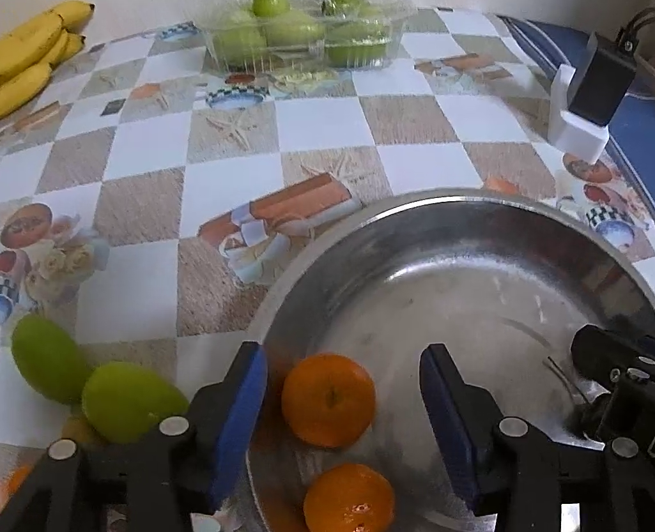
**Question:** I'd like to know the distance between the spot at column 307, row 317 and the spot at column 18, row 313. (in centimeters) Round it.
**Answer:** 19 cm

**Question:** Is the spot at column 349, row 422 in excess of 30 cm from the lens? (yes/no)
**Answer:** no

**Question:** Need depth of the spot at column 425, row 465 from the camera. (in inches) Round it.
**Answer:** 6 in

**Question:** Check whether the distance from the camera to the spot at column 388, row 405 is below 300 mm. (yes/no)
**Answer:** yes

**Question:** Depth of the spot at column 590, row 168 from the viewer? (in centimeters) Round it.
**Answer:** 27 cm

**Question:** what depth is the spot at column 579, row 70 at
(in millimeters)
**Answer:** 239 mm

